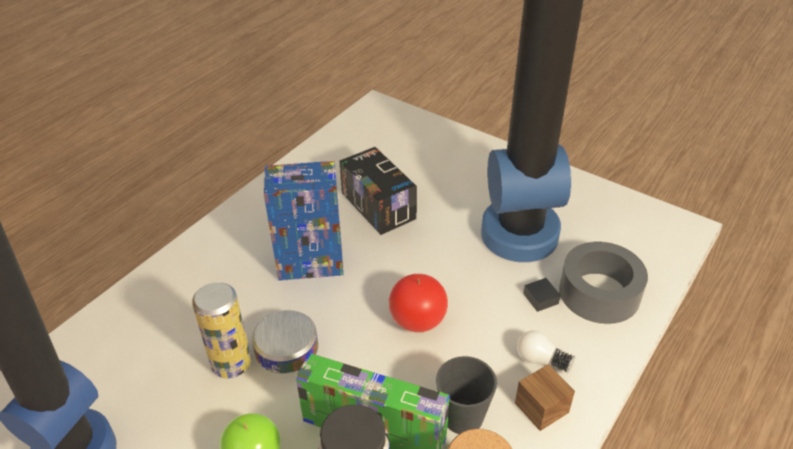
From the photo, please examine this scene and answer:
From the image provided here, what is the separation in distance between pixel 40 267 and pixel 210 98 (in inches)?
34.41

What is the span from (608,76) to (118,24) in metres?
1.95

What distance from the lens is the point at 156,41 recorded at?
9.479ft

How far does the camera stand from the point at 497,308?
41.01 inches

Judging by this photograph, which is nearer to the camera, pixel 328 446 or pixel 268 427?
pixel 328 446

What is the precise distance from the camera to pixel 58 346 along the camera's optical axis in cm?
99.8

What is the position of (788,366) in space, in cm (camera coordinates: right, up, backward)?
(92.2, -33.3, -173.1)

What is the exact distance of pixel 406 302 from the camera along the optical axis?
96.5cm

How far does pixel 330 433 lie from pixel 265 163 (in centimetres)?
163.6

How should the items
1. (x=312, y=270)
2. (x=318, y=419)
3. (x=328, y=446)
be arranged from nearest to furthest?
(x=328, y=446), (x=318, y=419), (x=312, y=270)

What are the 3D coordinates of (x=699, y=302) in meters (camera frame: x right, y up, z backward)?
(0.772, -0.199, -1.877)

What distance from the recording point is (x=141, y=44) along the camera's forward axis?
113.15 inches

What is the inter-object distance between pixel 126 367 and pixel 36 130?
1.78 m

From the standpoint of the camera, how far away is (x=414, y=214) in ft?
3.84

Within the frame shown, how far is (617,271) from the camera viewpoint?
106.7 cm

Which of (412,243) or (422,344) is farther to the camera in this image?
(412,243)

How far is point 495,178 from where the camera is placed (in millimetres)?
1058
